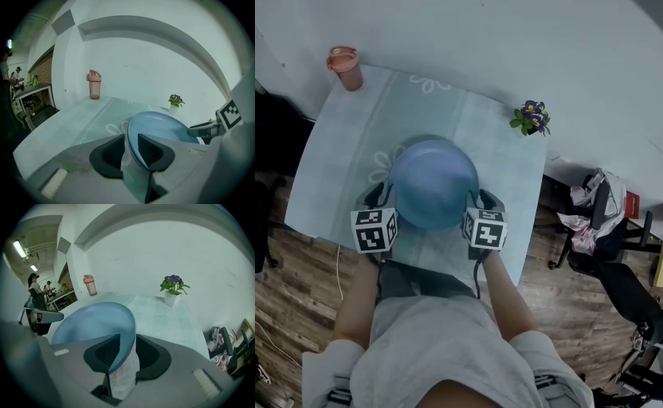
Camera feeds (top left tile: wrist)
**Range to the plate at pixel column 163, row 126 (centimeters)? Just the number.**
20.5

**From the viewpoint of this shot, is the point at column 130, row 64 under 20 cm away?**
No.

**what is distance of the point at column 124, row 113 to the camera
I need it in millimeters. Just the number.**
292

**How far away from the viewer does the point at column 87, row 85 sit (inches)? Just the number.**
23.0

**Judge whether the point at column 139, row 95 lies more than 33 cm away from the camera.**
Yes.

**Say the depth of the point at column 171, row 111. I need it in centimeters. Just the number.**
40.4

